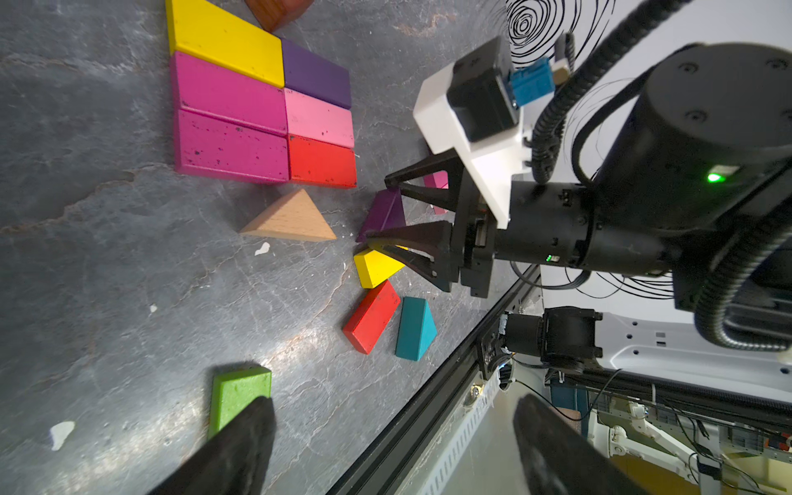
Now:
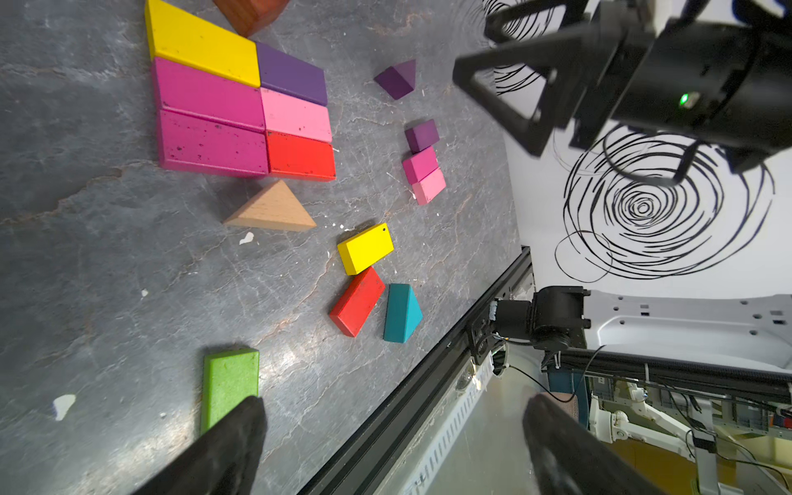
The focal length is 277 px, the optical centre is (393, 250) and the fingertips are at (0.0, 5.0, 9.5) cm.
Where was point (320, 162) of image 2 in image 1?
[342, 169]
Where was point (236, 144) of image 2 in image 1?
[257, 149]
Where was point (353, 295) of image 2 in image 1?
[369, 309]
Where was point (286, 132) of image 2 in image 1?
[308, 137]
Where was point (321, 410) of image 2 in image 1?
[330, 431]
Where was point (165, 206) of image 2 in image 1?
[179, 214]
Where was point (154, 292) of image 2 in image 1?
[163, 308]
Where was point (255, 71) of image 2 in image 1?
[279, 69]
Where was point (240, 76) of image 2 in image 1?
[264, 74]
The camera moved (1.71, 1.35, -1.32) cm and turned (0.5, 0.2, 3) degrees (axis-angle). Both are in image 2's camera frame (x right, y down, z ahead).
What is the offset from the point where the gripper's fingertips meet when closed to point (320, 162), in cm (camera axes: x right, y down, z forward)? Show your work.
In image 1: (342, 169)
Lens distortion: small
Corrected for the turn = (342, 169) rotated by (-0.5, -0.2, -3) degrees = (337, 174)
Parallax in x = 337 − 320 = 17 px
Pixels from centre = 337 − 393 = -56 px
Depth = (focal length × move right − pixels from centre × move ahead) / parallax = (277 × 1.71 − (-56) × (-1.32)) / 17 = (473.67 − 73.92) / 17 = 399.75 / 17 = 23.5 cm
Right of the camera ≈ -6.1 cm
Down from the camera ≈ -7.0 cm
Offset = (right, down, depth) − fingertips = (-6.1, -7.0, 23.5) − (0.0, 5.0, 9.5) = (-6.1, -12.0, 14.0) cm
Between the fingers? no
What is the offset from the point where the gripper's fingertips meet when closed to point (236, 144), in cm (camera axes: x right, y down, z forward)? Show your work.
In image 1: (257, 149)
Lens distortion: small
Corrected for the turn = (257, 149) rotated by (-0.5, -0.2, -3) degrees = (251, 159)
Parallax in x = 251 − 236 = 15 px
Pixels from centre = 251 − 393 = -142 px
Depth = (focal length × move right − pixels from centre × move ahead) / parallax = (277 × 1.71 − (-142) × (-1.32)) / 15 = (473.67 − 187.44) / 15 = 286.23 / 15 = 19.1 cm
Right of the camera ≈ -10.8 cm
Down from the camera ≈ -6.8 cm
Offset = (right, down, depth) − fingertips = (-10.8, -6.8, 19.1) − (0.0, 5.0, 9.5) = (-10.8, -11.8, 9.6) cm
Between the fingers? no
